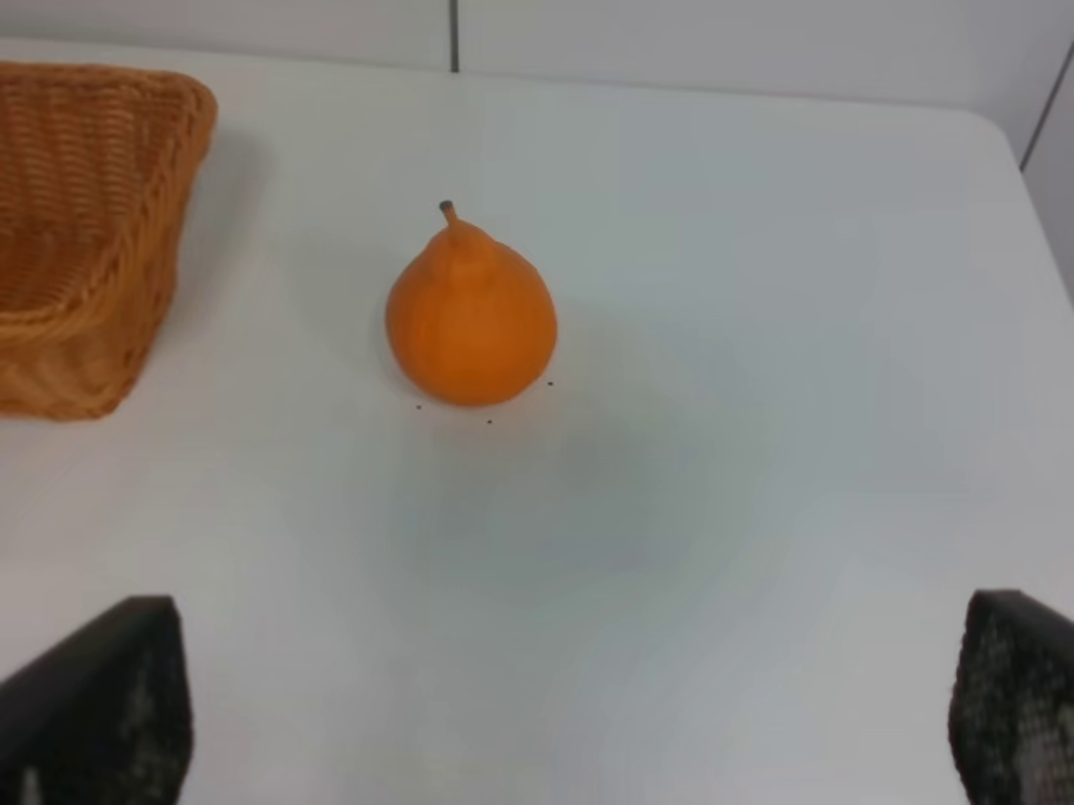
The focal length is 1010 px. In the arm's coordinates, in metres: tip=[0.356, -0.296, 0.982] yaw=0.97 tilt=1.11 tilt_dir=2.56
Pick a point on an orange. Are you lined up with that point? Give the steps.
Orange: at (472, 321)
Going straight down, the gripper lands: below the picture
Error right in the picture: about -0.040 m
Error up in the picture: about 0.267 m
Picture right, in the arm's axes = (cos(yaw), sin(yaw)) = (cos(0.97), sin(0.97)) = (0.565, 0.825)
Picture up, in the arm's axes = (-sin(yaw), cos(yaw)) = (-0.825, 0.565)
Move = error right * picture right + error up * picture up = -0.040 * (0.565, 0.825) + 0.267 * (-0.825, 0.565) = (-0.243, 0.118) m
Goal = tip + move = (0.356, -0.296) + (-0.243, 0.118) = (0.113, -0.178) m
Length of the move = sqrt((-0.243)^2 + 0.118^2) = 0.270 m
Lined up (within 0.02 m)? 0.270 >= 0.02, so no
